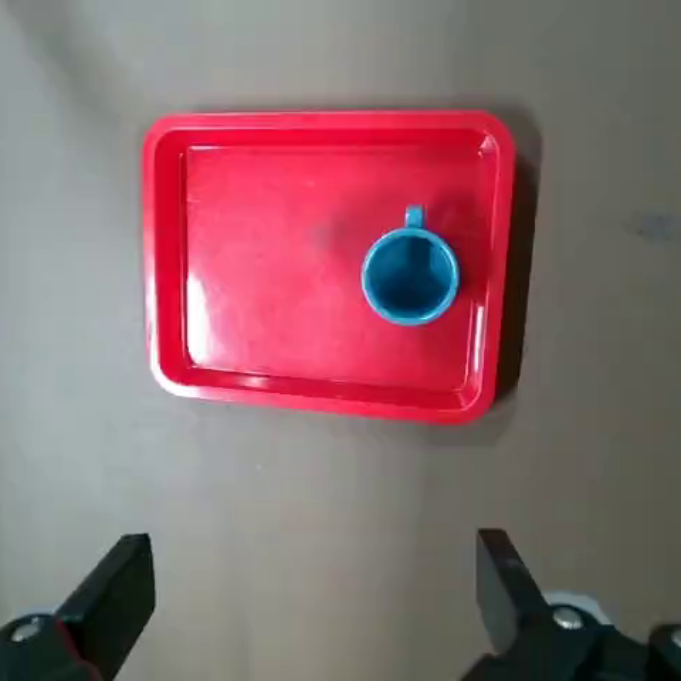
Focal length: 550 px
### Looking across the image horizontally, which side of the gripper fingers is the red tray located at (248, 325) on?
left

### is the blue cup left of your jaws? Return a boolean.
False

